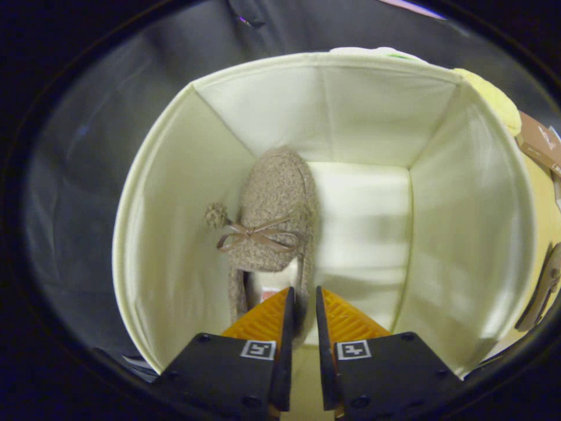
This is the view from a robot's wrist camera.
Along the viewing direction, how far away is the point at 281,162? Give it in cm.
18.1 cm
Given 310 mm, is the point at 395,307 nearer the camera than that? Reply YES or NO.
YES
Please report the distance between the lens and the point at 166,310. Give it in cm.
10.0 cm
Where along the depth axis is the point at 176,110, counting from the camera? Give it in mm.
105 mm
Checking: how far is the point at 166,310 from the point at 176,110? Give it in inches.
6.3 in
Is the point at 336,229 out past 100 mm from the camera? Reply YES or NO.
YES
